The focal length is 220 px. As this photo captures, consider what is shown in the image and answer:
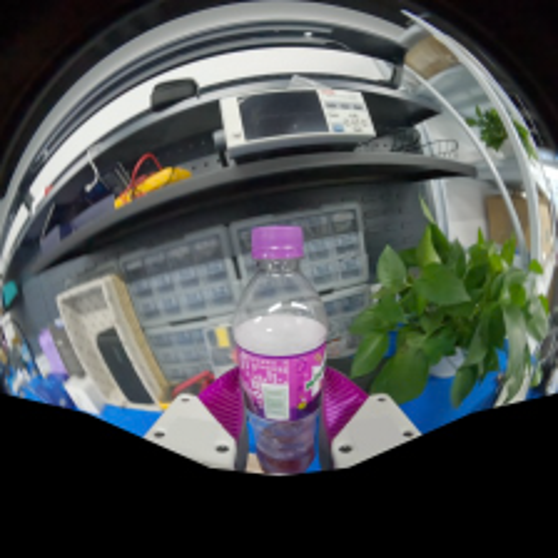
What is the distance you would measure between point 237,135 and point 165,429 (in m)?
0.29

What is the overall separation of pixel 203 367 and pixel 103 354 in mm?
267

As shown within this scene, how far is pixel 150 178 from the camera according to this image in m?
0.31

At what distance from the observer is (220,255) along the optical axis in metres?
0.43

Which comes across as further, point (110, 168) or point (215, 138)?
point (110, 168)

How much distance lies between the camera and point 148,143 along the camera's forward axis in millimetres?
396

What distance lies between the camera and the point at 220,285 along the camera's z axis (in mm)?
444

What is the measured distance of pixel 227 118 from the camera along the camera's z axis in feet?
0.70

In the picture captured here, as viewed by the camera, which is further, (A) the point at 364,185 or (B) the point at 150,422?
(A) the point at 364,185

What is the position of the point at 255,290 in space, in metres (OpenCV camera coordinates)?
(-0.013, 0.006, 0.114)

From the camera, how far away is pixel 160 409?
406 mm

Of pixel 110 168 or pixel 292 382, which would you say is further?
pixel 110 168

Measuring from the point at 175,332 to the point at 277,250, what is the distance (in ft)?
1.50

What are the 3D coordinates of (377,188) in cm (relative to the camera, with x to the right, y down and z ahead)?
(30.5, -28.1, 59.0)

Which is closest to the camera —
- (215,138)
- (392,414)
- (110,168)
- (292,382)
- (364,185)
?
(392,414)

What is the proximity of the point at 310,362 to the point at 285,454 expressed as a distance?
0.10 m

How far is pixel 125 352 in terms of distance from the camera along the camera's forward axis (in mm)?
366

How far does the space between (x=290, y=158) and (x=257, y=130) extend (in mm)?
64

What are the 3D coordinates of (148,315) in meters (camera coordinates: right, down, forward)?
(-0.315, 0.088, 0.450)

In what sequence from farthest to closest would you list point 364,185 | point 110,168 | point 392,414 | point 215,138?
1. point 364,185
2. point 110,168
3. point 215,138
4. point 392,414

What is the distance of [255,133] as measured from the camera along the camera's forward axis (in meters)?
0.22

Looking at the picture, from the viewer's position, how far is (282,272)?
0.11m

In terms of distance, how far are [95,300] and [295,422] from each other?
568 millimetres
